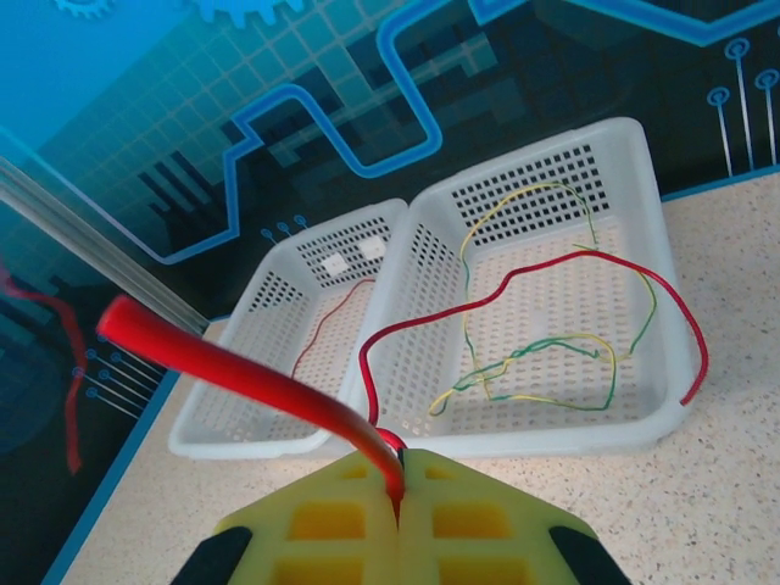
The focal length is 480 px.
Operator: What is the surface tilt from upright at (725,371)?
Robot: 90°
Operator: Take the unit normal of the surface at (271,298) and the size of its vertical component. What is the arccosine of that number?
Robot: 77°
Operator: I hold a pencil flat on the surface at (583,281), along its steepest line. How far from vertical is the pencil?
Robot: 90°
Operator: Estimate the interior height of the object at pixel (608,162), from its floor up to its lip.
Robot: 99 mm
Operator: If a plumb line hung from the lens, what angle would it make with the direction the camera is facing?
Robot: 56°
